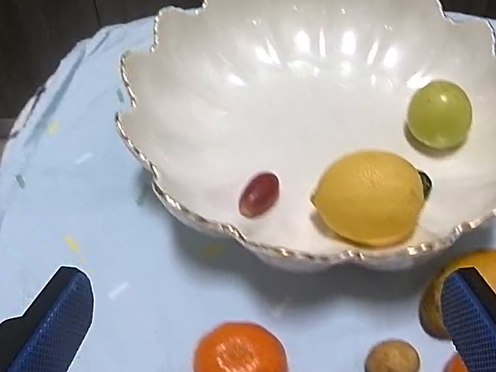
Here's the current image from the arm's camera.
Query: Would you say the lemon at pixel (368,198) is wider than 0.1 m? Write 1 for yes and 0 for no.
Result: 0
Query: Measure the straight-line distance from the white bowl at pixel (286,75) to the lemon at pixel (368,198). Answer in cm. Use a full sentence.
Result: As the crow flies, the white bowl at pixel (286,75) to the lemon at pixel (368,198) is 17.4 cm.
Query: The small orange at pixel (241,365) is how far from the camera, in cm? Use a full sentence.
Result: The camera sees the small orange at pixel (241,365) at a depth of 19.1 cm.
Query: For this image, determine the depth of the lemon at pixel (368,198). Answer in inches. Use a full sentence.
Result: The range from the camera to the lemon at pixel (368,198) is 9.2 in.
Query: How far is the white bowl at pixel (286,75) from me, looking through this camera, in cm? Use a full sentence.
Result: The white bowl at pixel (286,75) appears at a camera distance of 37.9 cm.
